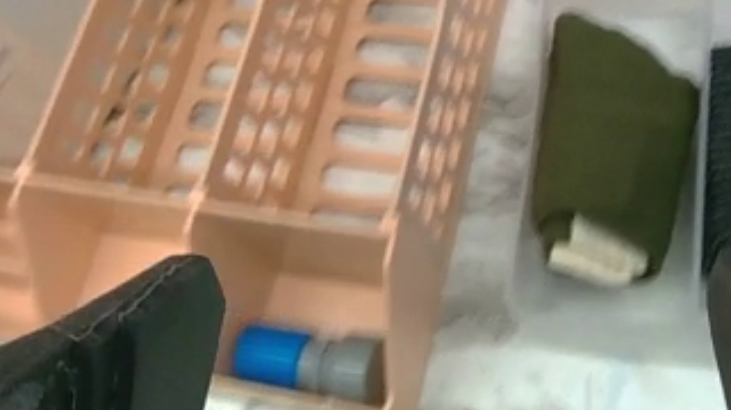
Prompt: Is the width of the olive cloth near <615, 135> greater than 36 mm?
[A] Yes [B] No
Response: A

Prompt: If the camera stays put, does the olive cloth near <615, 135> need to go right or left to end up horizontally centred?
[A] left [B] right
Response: A

